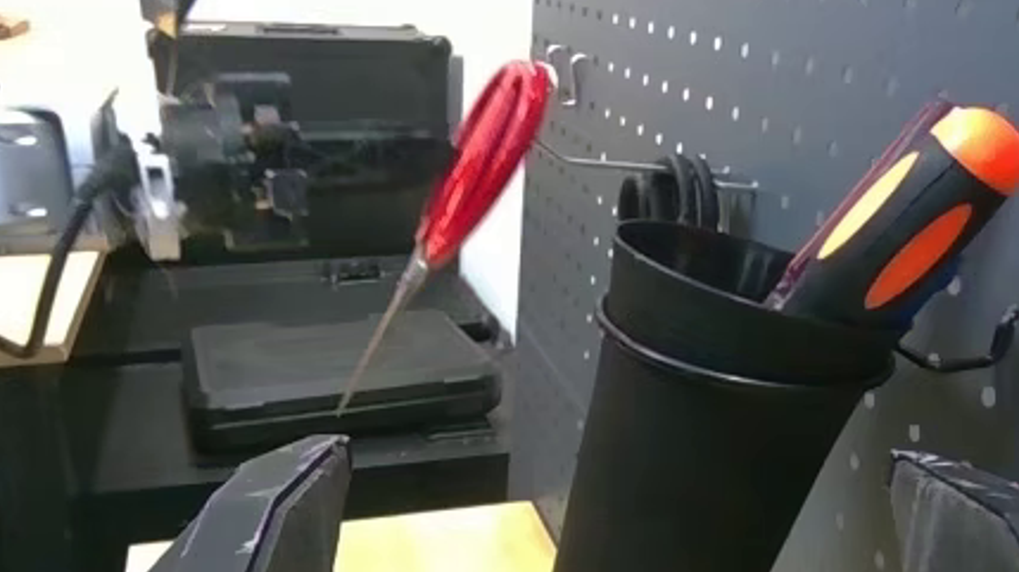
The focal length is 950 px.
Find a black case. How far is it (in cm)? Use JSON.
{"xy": [264, 388], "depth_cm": 97.1}
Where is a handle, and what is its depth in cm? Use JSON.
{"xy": [894, 245], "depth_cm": 21.8}
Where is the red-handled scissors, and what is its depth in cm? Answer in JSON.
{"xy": [497, 134], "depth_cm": 34.0}
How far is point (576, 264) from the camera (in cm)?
59.0
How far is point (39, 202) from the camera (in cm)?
33.0
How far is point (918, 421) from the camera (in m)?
0.296
